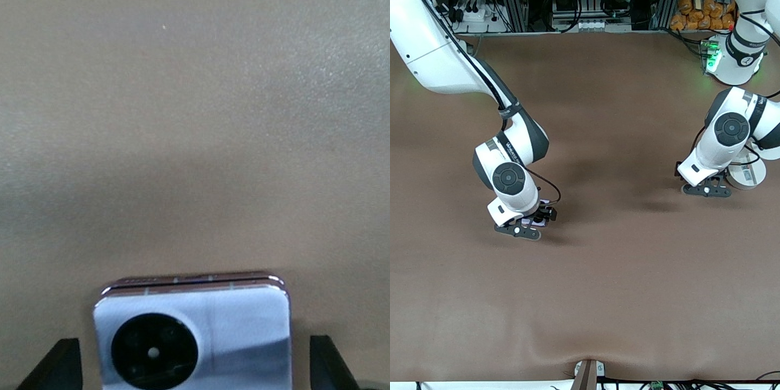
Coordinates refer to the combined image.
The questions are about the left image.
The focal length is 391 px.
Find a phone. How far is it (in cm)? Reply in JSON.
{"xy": [191, 355], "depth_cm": 14.1}
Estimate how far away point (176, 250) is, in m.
0.152
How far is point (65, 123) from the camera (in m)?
0.143
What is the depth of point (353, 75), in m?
0.142
